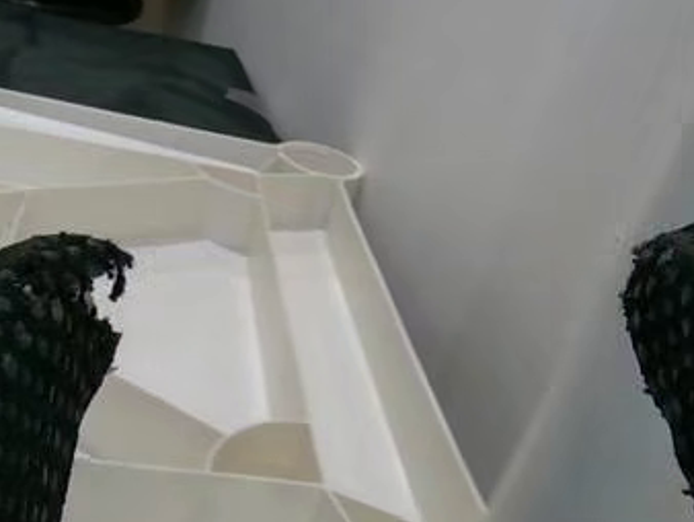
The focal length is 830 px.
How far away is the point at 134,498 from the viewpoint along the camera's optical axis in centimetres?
23.7

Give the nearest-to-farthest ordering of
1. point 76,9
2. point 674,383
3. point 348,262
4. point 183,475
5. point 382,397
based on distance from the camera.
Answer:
point 674,383 < point 183,475 < point 382,397 < point 348,262 < point 76,9

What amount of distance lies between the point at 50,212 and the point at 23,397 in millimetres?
331

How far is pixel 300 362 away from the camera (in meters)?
0.344

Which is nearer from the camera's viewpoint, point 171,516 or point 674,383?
point 674,383

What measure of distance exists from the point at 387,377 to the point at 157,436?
0.106 meters

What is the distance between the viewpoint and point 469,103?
422 millimetres

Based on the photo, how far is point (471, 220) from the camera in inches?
16.17

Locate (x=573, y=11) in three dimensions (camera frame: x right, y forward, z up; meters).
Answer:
(0.096, 0.356, 0.106)

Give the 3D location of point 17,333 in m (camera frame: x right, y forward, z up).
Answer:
(-0.030, 0.074, -0.007)

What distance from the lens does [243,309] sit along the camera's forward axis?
0.380 metres

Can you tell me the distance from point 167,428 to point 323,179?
0.235 metres

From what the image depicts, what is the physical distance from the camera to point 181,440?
279 mm

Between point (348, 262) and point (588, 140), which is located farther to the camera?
point (348, 262)

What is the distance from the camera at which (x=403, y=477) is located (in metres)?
0.299

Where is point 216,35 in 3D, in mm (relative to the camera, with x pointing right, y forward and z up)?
(-138, 868, 239)

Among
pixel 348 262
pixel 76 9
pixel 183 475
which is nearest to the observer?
pixel 183 475

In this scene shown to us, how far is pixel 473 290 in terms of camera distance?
15.90 inches

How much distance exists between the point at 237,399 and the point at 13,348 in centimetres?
25.1

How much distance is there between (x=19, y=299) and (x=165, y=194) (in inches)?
14.15

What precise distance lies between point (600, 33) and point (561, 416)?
19.7cm

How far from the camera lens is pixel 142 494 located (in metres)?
0.237

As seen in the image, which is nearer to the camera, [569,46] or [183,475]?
[183,475]
